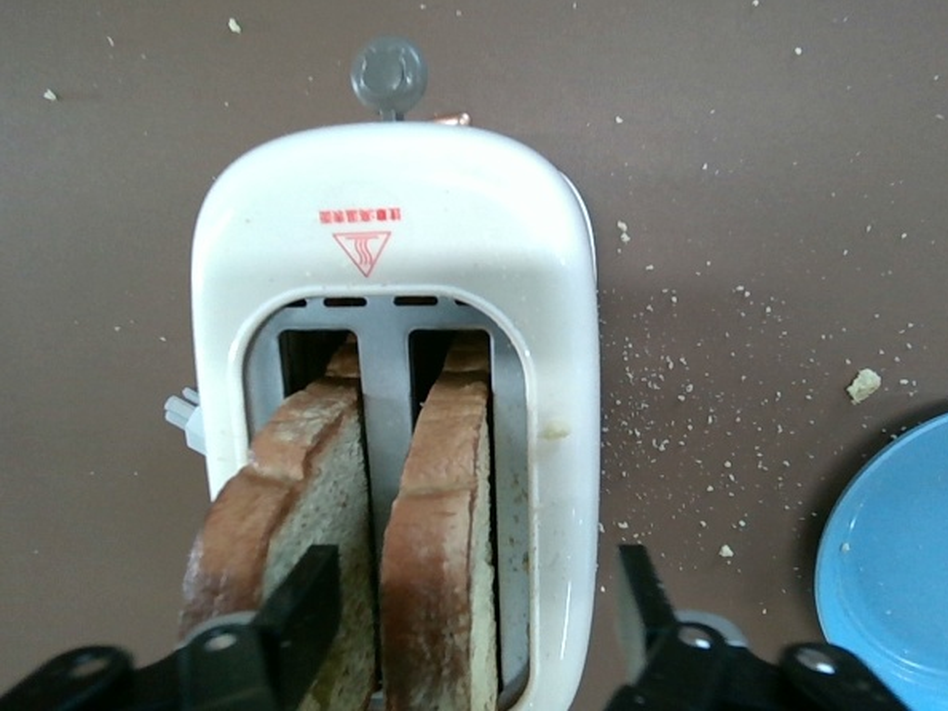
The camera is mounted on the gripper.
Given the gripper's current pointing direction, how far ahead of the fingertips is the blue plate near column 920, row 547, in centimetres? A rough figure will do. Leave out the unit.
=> 18
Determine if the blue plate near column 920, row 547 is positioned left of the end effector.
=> No
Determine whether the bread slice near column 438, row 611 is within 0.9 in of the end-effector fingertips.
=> No
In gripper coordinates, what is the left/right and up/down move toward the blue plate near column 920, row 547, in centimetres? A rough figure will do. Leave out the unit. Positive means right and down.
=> 24, 7
